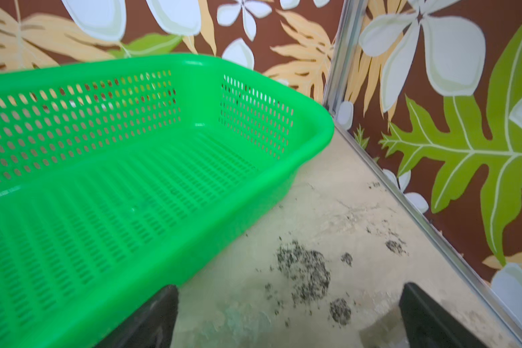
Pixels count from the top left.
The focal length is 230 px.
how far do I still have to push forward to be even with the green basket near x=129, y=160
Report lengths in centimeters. I'd say 19 centimeters.
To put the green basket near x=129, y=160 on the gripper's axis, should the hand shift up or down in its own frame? Go down.
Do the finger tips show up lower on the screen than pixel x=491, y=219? Yes.
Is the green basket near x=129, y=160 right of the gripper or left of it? Should be left.
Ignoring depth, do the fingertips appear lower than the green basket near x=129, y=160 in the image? Yes.
